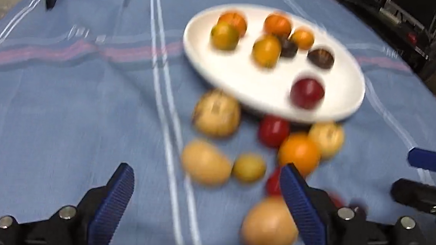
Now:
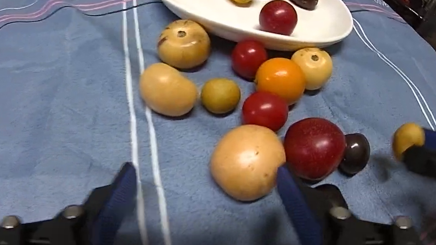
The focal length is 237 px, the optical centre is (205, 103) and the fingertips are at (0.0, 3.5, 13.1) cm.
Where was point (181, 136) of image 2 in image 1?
[216, 205]
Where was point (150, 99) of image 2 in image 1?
[191, 174]
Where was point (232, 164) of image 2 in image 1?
[260, 233]
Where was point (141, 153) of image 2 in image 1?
[182, 216]
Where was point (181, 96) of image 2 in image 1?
[218, 174]
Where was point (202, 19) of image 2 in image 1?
[233, 90]
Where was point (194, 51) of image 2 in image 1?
[227, 128]
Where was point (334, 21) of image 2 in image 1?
[348, 89]
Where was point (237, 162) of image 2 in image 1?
[264, 232]
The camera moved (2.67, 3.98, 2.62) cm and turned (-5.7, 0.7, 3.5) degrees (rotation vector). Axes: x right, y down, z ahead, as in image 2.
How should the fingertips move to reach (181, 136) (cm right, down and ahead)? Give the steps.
In image 1: (216, 205)
Lens distortion: too large to triangulate
Depth by eye ≈ 15.8 cm
Right of the camera = (x − centre x) × depth / focal length = (181 − 205) × 15.8 / 237 = -1.6 cm
Down from the camera = (y − centre y) × depth / focal length = (136 − 103) × 15.8 / 237 = 2.2 cm
Offset = (right, down, depth) − fingertips = (-1.6, 2.2, 15.8) − (0.0, 3.5, 13.1) = (-1.6, -1.3, 2.7) cm
Between the fingers? no
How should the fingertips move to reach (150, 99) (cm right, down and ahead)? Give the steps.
In image 1: (191, 174)
Lens distortion: small
With the camera's turn undone = (191, 174) rotated by (5.7, -0.7, -3.5) degrees = (192, 150)
Parallax in y = 150 − 99 = 51 px
Pixels from centre = 150 − 103 = 47 px
Depth = (focal length × move down − pixels from centre × move ahead) / parallax = (237 × 3.98 − 47 × 2.62) / 51 = (943.26 − 123.14) / 51 = 820.12 / 51 = 16.1 cm
Right of the camera = (x − centre x) × depth / focal length = (150 − 205) × 16.1 / 237 = -3.7 cm
Down from the camera = (y − centre y) × depth / focal length = (99 − 103) × 16.1 / 237 = -0.3 cm
Offset = (right, down, depth) − fingertips = (-3.7, -0.3, 16.1) − (0.0, 3.5, 13.1) = (-3.7, -3.8, 3.0) cm
Between the fingers? no
